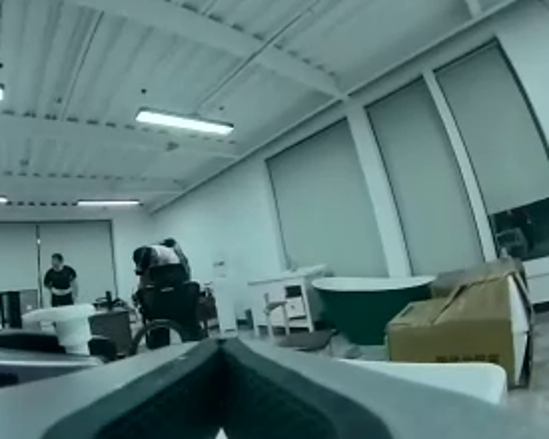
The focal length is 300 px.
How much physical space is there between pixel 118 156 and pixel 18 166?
1572mm

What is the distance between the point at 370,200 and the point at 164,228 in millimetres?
3280

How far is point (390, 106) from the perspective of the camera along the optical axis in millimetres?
3256

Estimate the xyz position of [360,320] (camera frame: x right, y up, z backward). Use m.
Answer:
(0.835, -0.964, -2.862)

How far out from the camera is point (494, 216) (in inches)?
104.01

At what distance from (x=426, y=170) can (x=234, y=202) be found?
268.7 centimetres

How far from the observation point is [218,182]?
484.4 centimetres

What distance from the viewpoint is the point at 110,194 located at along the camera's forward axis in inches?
175.58

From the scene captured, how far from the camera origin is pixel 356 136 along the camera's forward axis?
3.476m

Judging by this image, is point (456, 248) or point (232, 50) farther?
point (456, 248)

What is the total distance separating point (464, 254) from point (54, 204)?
5.688 m

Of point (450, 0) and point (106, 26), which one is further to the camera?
point (450, 0)

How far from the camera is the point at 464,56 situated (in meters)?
2.663

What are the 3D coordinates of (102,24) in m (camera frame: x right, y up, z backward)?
(-1.268, 1.496, -1.789)

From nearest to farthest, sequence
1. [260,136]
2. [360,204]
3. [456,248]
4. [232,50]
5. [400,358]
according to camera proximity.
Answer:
1. [400,358]
2. [232,50]
3. [456,248]
4. [360,204]
5. [260,136]

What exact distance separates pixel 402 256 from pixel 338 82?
81.35 inches

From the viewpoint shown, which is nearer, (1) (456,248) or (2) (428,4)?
(2) (428,4)

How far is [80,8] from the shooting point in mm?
1587

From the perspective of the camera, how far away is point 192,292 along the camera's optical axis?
239.0cm

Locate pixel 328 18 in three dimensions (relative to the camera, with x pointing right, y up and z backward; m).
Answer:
(0.529, 1.744, -2.357)

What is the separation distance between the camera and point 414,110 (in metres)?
3.089

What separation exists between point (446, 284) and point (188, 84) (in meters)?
2.996

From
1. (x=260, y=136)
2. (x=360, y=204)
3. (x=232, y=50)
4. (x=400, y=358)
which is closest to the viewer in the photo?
(x=400, y=358)
